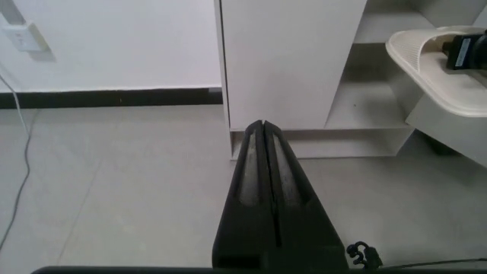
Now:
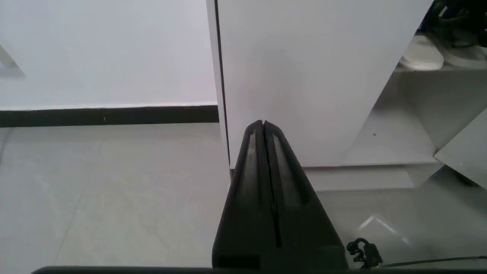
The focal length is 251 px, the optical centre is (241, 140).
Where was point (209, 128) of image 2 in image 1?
[213, 110]
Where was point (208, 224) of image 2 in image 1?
[213, 184]
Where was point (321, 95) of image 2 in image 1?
[303, 59]
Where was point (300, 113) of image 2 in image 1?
[287, 76]
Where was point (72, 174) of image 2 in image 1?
[93, 146]
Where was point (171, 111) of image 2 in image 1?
[179, 93]
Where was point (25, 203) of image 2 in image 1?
[53, 169]
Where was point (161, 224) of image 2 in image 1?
[172, 184]
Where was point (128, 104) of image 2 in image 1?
[142, 86]
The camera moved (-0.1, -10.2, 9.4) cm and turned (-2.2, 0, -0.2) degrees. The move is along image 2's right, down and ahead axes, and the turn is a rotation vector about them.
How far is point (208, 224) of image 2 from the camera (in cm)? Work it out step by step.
Same point in image 1: (213, 184)
Lens distortion: small
Corrected for the turn = (213, 184) rotated by (2.2, 0, 0.2) degrees = (213, 174)
Parallax in y = 174 - 224 = -50 px
Pixels from centre = 174 - 140 = 34 px
Depth = (focal length * move down - pixels from centre * move ahead) / parallax = (251 * (-10.2) - 34 * 9.4) / (-50) = (-2560.2 - 319.6) / (-50) = -2879.8 / (-50) = 57.6 cm
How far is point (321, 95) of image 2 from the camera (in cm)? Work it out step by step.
Same point in image 1: (303, 59)
Lens distortion: small
Corrected for the turn = (303, 59) rotated by (2.2, 0, 0.2) degrees = (304, 48)
Parallax in y = 48 - 95 = -47 px
Pixels from centre = 48 - 140 = -92 px
Depth = (focal length * move down - pixels from centre * move ahead) / parallax = (251 * (-10.2) - (-92) * 9.4) / (-47) = (-2560.2 - (-864.8)) / (-47) = -1695.4 / (-47) = 36.1 cm
